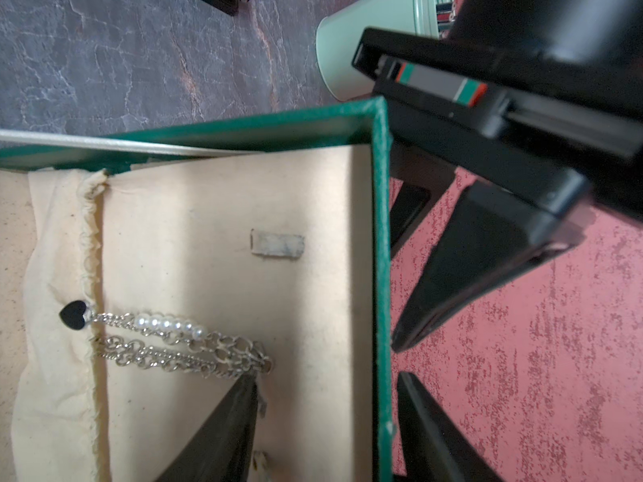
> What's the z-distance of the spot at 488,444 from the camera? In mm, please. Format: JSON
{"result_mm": 412}
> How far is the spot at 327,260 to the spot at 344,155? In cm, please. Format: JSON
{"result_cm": 3.2}
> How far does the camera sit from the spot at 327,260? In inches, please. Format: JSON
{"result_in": 3.6}
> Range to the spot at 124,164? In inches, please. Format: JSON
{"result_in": 4.3}
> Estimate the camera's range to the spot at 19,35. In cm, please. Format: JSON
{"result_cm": 15.4}
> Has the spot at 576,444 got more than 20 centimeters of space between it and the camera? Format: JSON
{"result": true}
